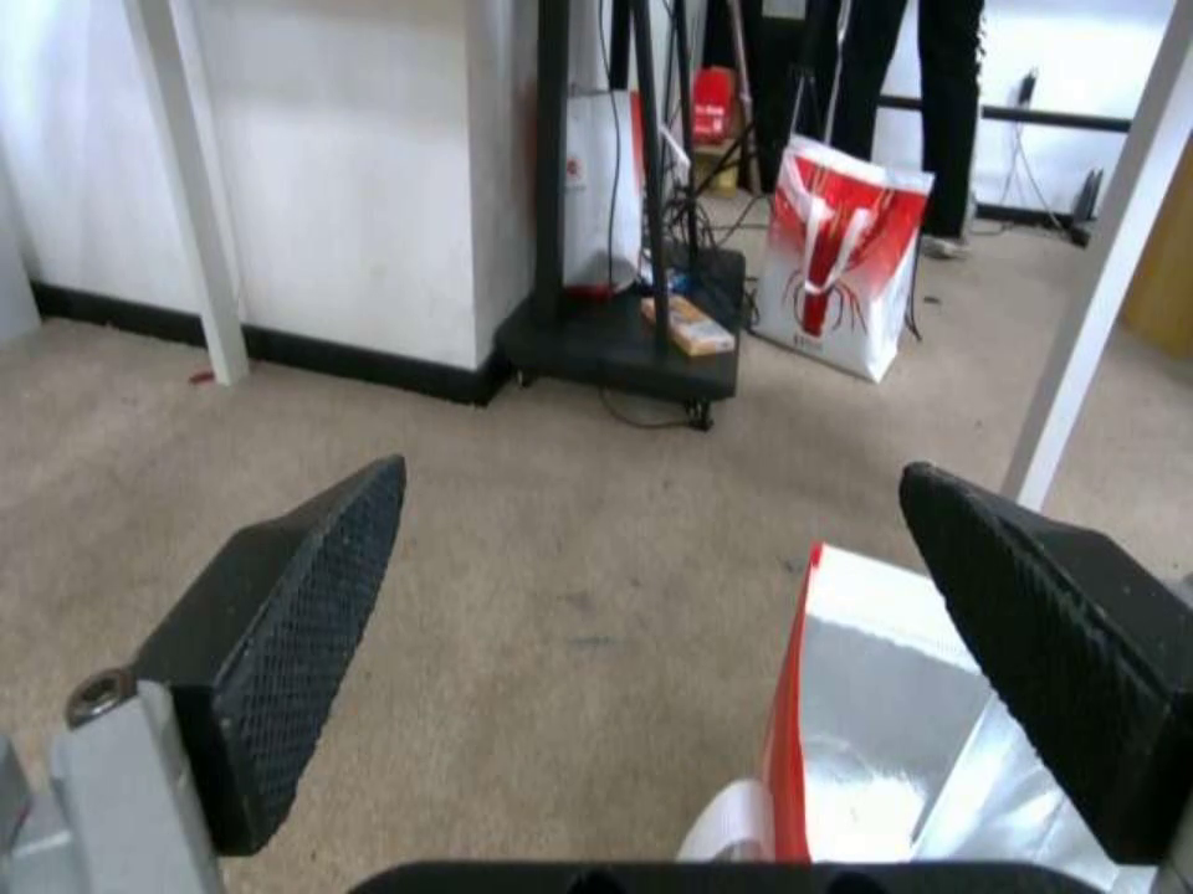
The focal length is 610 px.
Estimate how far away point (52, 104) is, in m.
1.008
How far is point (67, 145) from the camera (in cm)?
103.0
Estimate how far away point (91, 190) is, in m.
1.053
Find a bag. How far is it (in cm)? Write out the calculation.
Position in the image: (839, 268)
Endpoints: (767, 243), (913, 275)
Apparent span = √((913 - 767)² + (275 - 243)²) = 149 px
Physical span ≈ 28.7 cm
Distance from the camera = focal length × physical span / apparent span = 610 × 28.7 / 149 = 117.5 cm
